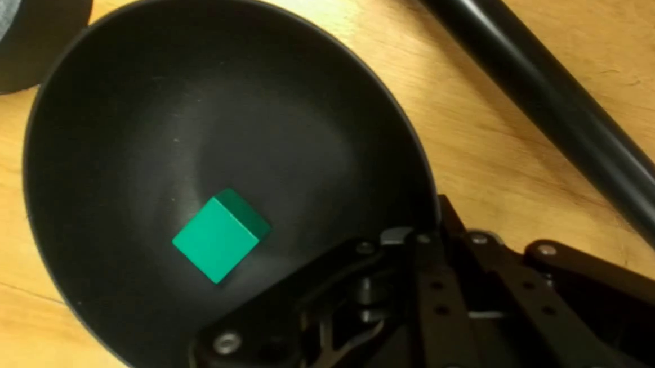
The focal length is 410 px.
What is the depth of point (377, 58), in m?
0.232
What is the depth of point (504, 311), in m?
0.096
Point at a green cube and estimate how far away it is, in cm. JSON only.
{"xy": [219, 236], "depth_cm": 19.5}
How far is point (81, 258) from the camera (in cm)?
17.6
